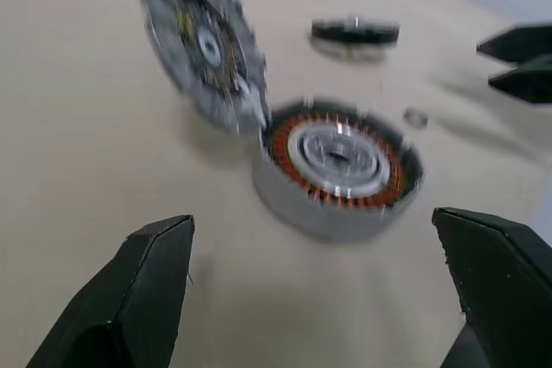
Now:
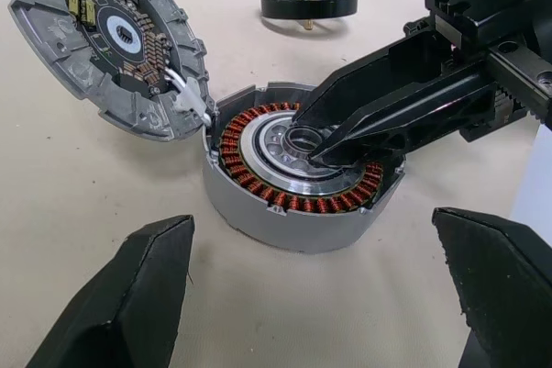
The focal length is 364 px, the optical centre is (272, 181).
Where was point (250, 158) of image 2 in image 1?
[294, 157]
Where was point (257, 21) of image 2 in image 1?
[307, 42]
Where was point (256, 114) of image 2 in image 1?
[302, 120]
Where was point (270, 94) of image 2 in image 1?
[314, 108]
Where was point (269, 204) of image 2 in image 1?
[308, 196]
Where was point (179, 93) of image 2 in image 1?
[245, 97]
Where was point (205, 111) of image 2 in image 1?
[262, 114]
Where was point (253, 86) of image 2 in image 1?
[302, 97]
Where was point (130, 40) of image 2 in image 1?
[214, 53]
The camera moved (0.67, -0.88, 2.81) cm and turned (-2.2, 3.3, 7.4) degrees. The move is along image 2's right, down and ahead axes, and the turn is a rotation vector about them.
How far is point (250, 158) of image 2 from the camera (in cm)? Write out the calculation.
Match in image 1: (294, 157)
Lens distortion: small
Without the rotation = (294, 157) rotated by (2.2, -3.3, -7.4) degrees = (269, 142)
Parallax in x = 269 − 250 = 19 px
Pixels from centre = 269 − 272 = -3 px
Depth = (focal length × move right − pixels from centre × move ahead) ÷ parallax = (364 × 0.67 − (-3) × 2.81) ÷ 19 = (243.88 − (-8.43)) ÷ 19 = 252.31 ÷ 19 = 13.3 cm
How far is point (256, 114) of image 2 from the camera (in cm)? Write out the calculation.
Match in image 1: (302, 120)
Lens distortion: small
Without the rotation = (302, 120) rotated by (2.2, -3.3, -7.4) degrees = (272, 104)
Parallax in x = 272 − 256 = 16 px
Pixels from centre = 272 − 272 = 0 px
Depth = (focal length × move right − pixels from centre × move ahead) ÷ parallax = (364 × 0.67 − 0 × 2.81) ÷ 16 = (243.88 − 0) ÷ 16 = 243.88 ÷ 16 = 15.2 cm
